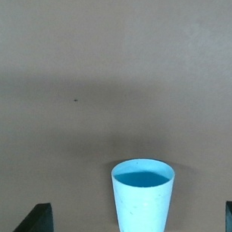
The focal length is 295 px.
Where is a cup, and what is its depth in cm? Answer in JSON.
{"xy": [142, 203], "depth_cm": 32.1}
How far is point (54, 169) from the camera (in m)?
0.382
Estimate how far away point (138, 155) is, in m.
0.379
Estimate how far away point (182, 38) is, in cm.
36.2
